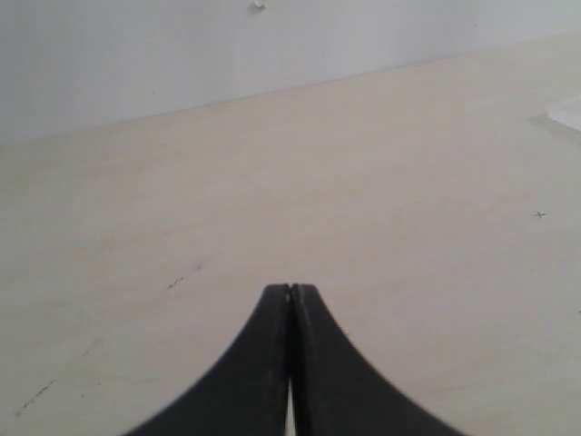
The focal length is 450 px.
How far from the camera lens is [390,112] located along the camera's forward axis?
59.2 cm

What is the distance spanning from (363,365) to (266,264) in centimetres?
30.6

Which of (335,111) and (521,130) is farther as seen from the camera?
(335,111)

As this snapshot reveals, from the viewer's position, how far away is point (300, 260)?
38.3cm

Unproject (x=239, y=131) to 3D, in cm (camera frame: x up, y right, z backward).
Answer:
(8.8, -6.6, -59.4)

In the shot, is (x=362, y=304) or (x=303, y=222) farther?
(x=303, y=222)

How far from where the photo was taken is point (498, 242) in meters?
0.376

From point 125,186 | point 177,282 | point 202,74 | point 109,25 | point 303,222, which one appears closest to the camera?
point 177,282

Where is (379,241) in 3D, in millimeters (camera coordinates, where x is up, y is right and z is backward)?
(-38, 79, -391)

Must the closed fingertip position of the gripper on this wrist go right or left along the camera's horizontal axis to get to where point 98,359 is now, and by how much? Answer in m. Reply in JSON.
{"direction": "left", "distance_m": 0.138}

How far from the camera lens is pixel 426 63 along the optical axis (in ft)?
2.362

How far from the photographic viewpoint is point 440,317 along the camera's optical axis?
0.321 metres

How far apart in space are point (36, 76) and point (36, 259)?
290 millimetres

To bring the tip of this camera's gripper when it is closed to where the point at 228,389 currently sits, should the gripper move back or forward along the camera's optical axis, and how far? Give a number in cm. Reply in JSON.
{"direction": "back", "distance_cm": 5.0}

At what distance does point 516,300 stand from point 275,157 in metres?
0.298

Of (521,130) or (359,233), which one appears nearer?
(359,233)

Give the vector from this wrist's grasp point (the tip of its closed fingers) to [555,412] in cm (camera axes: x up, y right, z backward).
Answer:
(-9.2, 15.2, -14.0)

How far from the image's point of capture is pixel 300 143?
1.801ft

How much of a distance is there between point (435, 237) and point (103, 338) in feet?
0.916

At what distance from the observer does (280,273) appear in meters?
0.372

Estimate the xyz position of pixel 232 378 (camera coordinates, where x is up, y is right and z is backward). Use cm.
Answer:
(-2.9, -0.9, -7.3)

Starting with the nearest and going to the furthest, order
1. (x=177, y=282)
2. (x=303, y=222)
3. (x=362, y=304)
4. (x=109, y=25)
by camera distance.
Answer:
(x=362, y=304) < (x=177, y=282) < (x=303, y=222) < (x=109, y=25)

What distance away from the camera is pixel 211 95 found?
667mm

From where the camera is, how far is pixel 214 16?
23.79 inches

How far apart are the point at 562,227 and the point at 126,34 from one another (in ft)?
1.785

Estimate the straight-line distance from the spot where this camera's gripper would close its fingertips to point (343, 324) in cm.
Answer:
21.7

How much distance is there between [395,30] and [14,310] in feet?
1.991
